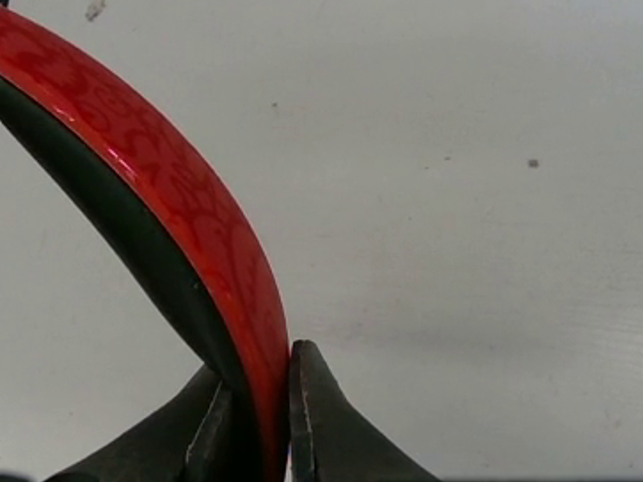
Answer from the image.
Prompt: I'm trying to figure out if point column 508, row 187 or point column 158, row 283 is closer to the camera. Which?
Response: Point column 158, row 283

Prompt: Which has more distance from the camera: point column 27, row 36 or point column 588, row 175?
Response: Point column 588, row 175

Prompt: How far does point column 530, row 303 lie from the point of view of this shot?
Response: 41.0cm

Prompt: How far is point column 77, row 80 from where the picture was taken?
Response: 10.7cm

Prompt: Based on this photo, what's the distance between point column 77, row 80 and point column 27, row 36?
Response: 1.1cm

